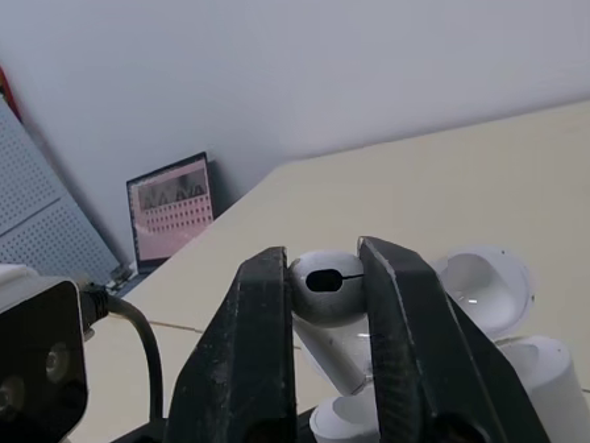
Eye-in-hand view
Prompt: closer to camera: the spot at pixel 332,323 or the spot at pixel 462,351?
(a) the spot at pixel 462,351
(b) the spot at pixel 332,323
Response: (a) the spot at pixel 462,351

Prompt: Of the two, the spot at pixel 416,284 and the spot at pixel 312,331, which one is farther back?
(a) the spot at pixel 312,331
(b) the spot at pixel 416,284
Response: (a) the spot at pixel 312,331

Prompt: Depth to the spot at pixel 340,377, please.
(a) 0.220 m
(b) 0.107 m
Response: (b) 0.107 m

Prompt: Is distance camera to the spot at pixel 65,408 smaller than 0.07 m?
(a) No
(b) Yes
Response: (a) No

